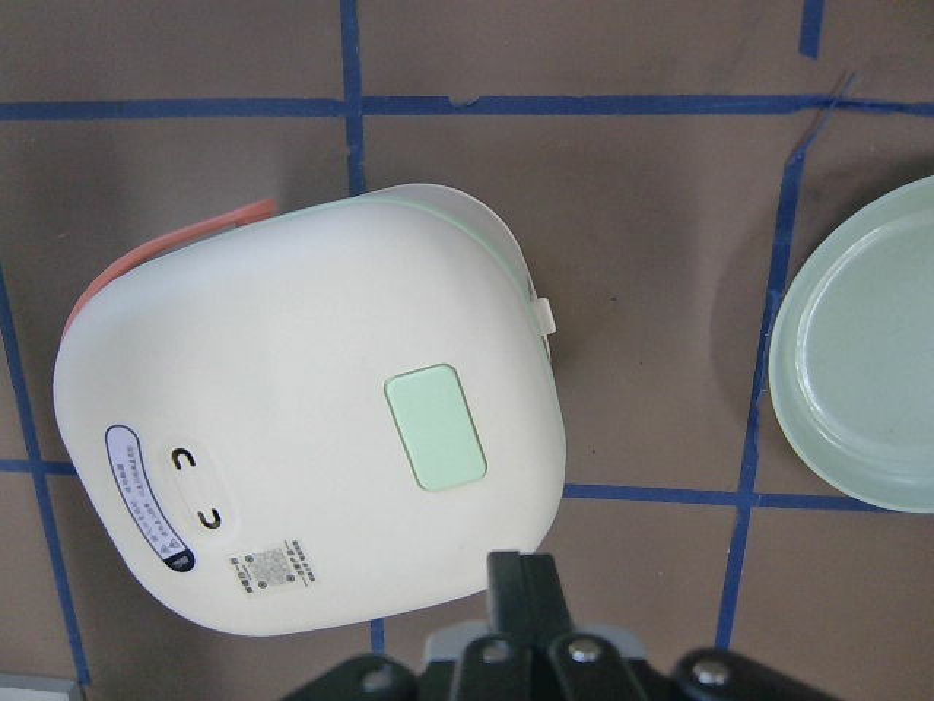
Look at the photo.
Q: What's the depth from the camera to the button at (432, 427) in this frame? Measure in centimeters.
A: 23.3 centimeters
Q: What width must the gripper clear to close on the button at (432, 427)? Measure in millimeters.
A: 26 millimeters
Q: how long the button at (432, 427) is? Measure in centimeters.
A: 4.5 centimeters
